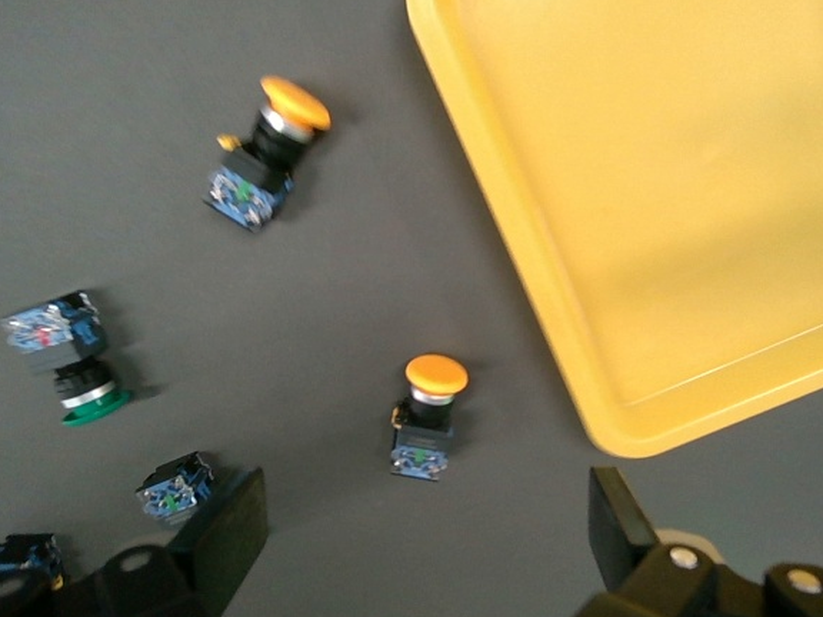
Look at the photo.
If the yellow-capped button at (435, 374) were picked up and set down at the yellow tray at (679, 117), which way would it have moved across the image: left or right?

right

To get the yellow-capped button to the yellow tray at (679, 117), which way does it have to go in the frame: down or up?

up

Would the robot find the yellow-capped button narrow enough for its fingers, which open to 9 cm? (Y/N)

Y

